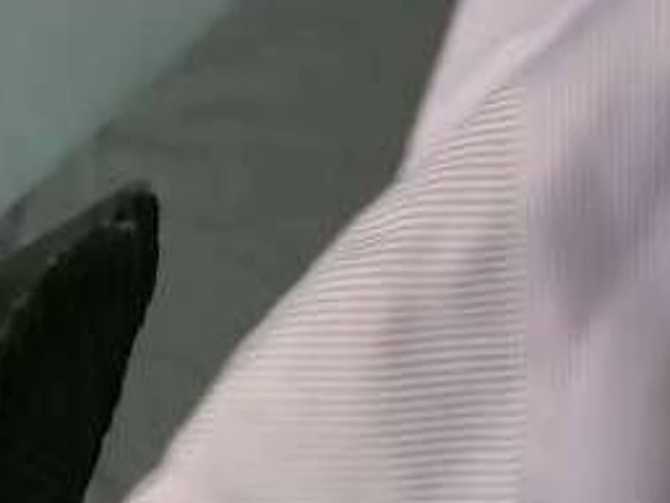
Is the separation between point x=196, y=11 and the camera under 14 inches? Return a boolean.
False
Is point x=611, y=56 or is point x=63, y=306 the farther one from the camera?
Point x=611, y=56.
If I'm looking through this camera, how far away is point x=123, y=69?
Approx. 24.1 inches.
Under 14 inches from the camera, point x=63, y=110? Return a boolean.
False
What depth does the camera see point x=207, y=168 at?
Approx. 19.4 inches.
I'd like the distance from the camera to point x=235, y=157.
Approx. 18.9 inches.
